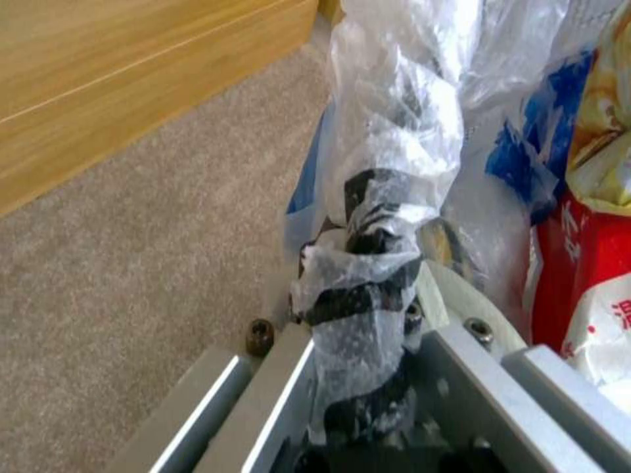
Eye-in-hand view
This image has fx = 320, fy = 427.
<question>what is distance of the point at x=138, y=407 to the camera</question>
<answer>12in</answer>
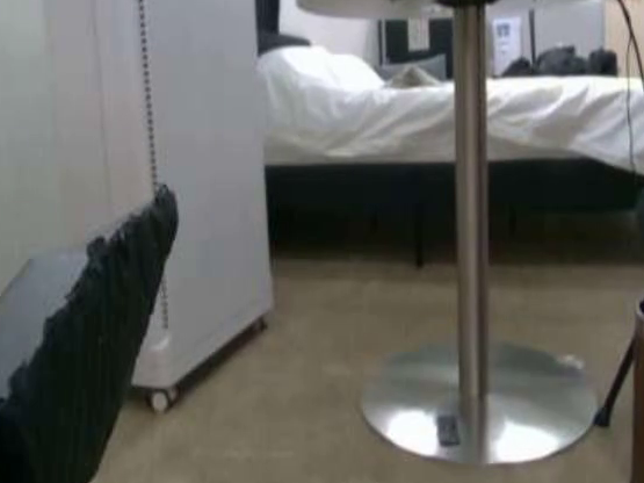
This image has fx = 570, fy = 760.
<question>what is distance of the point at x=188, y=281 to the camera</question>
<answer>58in</answer>
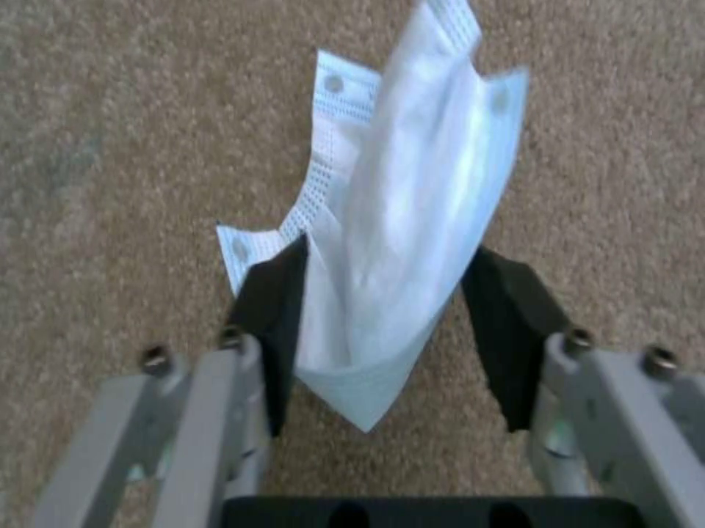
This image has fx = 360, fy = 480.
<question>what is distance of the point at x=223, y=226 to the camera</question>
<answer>6in</answer>
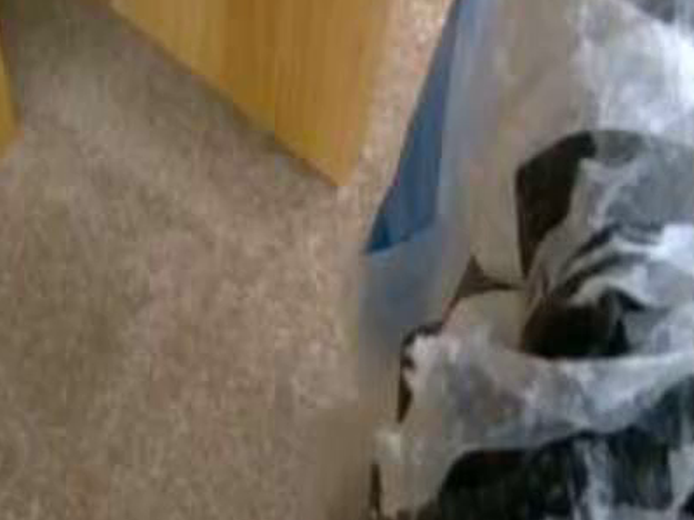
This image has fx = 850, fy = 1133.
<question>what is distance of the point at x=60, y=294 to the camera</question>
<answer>18in</answer>
